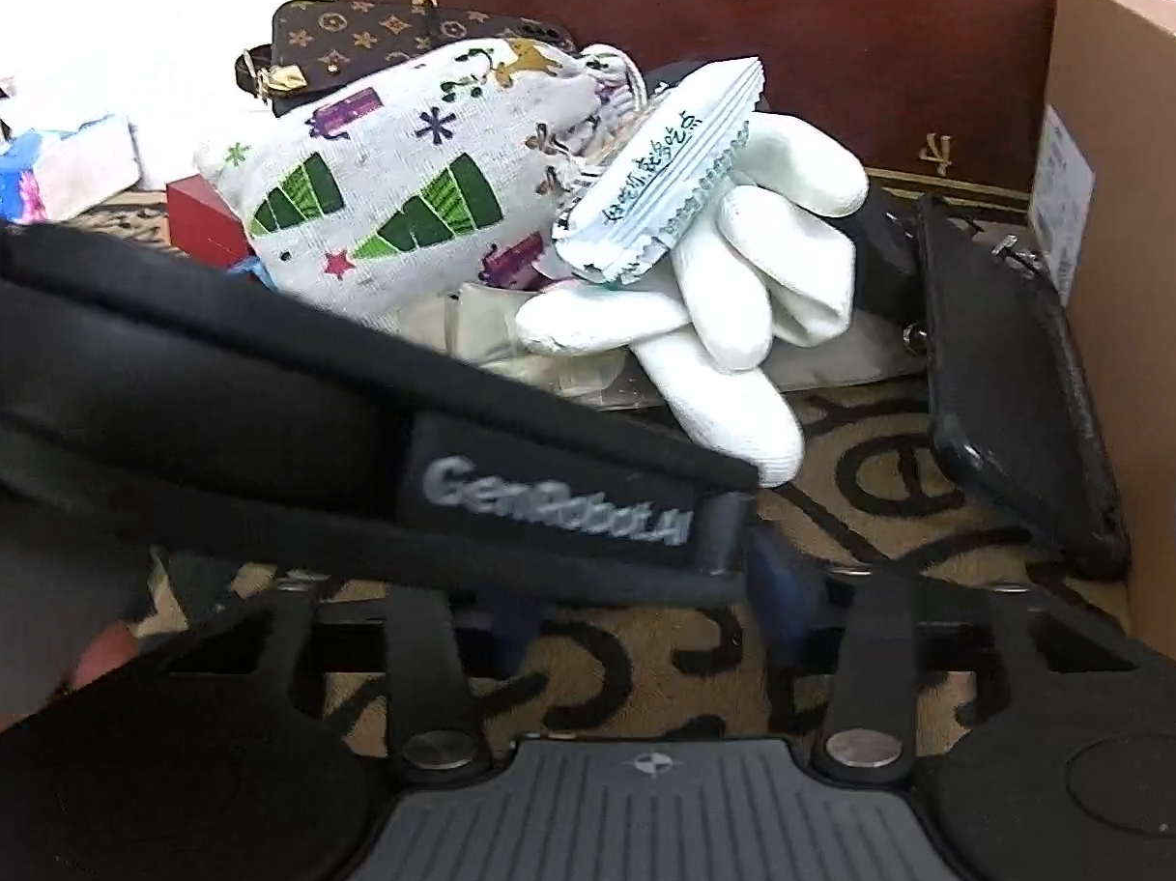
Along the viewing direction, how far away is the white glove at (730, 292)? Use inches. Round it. 7 inches
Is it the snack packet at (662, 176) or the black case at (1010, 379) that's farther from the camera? the black case
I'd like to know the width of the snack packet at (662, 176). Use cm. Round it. 2 centimetres
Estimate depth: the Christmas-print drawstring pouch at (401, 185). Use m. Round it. 0.20 metres
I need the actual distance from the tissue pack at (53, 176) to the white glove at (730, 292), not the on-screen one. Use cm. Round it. 52 centimetres
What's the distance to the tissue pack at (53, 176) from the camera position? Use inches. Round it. 15 inches
